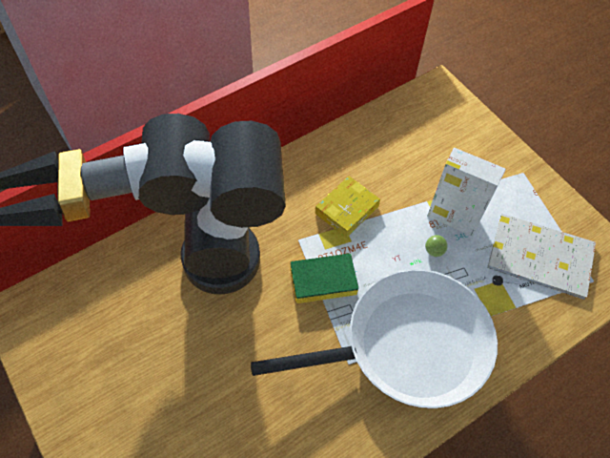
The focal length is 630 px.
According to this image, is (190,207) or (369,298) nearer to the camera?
(190,207)

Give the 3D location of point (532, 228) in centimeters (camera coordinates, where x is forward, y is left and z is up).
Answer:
(119.3, -42.3, 0.1)

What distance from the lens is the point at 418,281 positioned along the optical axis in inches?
43.88

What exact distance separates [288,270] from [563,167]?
1.315 metres

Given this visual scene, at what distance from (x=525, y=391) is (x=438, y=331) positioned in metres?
0.762

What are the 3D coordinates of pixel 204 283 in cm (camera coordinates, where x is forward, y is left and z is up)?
(109.6, 17.5, -9.5)

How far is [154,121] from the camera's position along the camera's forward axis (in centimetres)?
96.7

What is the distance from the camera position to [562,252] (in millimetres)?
1168

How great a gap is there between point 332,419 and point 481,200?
0.446 metres

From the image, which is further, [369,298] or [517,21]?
[517,21]

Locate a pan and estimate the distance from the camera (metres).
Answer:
[413, 340], 1.082 metres

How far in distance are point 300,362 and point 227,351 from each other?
143mm

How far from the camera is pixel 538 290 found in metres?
1.140

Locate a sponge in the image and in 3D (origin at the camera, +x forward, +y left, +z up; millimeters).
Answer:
[323,278], at (1112, -32, -86)

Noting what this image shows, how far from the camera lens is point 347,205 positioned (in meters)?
1.190

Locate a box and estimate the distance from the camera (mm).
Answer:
(347, 206), 1189 mm

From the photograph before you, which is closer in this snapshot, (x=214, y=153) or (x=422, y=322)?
(x=214, y=153)

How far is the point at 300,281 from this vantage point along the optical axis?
3.631ft

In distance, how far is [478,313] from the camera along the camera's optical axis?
3.540 feet

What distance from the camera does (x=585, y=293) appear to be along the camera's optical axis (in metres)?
1.127
